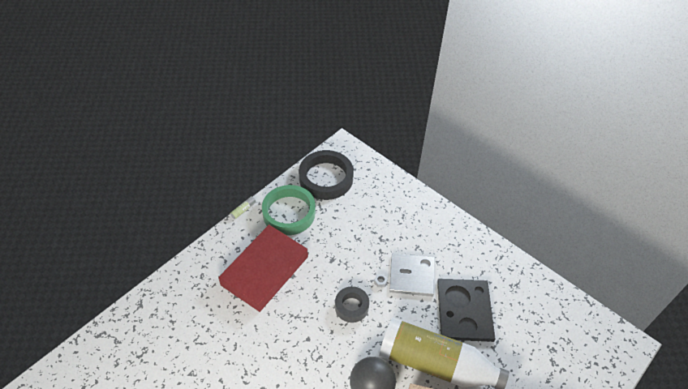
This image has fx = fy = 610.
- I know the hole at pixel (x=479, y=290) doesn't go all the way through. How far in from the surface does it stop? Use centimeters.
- 0.4 cm
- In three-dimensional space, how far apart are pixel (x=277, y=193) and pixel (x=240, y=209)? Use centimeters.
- 7.2 cm
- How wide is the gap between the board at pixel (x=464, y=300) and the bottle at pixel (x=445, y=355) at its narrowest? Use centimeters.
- 1.6 cm
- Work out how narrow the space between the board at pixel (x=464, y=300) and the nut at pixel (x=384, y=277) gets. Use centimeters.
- 8.2 cm
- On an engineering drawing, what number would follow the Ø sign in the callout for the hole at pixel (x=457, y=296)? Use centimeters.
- 4.1 cm
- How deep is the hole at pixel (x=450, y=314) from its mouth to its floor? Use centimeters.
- 0.7 cm
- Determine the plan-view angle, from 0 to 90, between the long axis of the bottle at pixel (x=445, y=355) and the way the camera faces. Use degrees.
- 70°
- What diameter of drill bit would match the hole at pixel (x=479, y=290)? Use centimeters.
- 1.5 cm
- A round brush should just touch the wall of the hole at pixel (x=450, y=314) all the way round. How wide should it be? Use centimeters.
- 1.2 cm
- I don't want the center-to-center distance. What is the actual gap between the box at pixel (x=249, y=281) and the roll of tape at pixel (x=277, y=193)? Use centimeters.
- 0.7 cm
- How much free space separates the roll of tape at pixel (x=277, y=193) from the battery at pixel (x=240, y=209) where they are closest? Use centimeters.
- 1.7 cm
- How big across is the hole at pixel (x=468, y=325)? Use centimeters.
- 2.9 cm
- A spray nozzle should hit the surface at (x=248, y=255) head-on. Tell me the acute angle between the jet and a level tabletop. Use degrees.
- 90°
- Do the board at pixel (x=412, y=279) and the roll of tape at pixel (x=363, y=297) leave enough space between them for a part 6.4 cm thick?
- no
